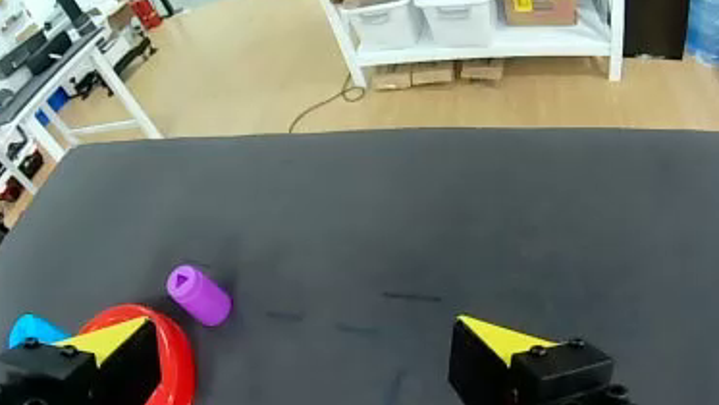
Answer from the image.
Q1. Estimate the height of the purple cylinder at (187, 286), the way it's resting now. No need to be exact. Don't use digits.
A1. Fifty-three millimetres.

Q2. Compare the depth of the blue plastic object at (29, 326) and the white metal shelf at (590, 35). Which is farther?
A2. The white metal shelf.

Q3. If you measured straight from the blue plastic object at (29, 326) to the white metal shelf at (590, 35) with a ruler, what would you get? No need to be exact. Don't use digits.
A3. One thousand six hundred fifty millimetres.

